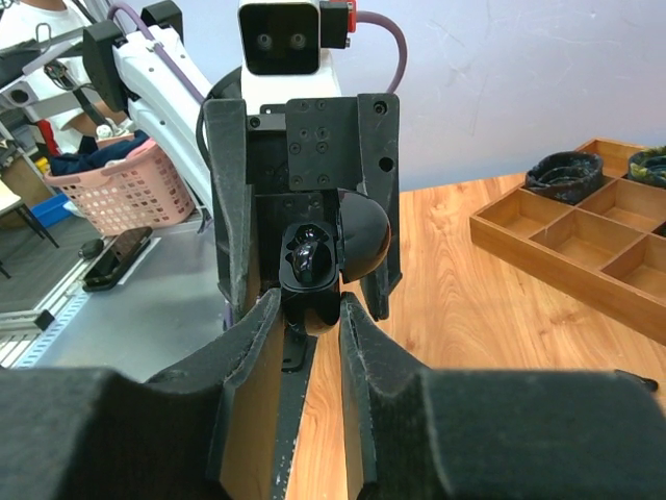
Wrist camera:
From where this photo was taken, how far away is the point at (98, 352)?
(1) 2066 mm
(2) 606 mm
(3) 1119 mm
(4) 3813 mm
2
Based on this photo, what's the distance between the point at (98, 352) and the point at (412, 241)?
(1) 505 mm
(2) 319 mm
1
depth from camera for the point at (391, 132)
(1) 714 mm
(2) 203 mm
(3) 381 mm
2
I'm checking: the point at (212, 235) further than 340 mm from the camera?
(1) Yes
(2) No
1
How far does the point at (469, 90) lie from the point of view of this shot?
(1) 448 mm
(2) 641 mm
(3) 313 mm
2
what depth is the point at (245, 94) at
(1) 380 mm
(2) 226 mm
2
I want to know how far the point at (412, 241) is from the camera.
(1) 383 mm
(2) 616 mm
2
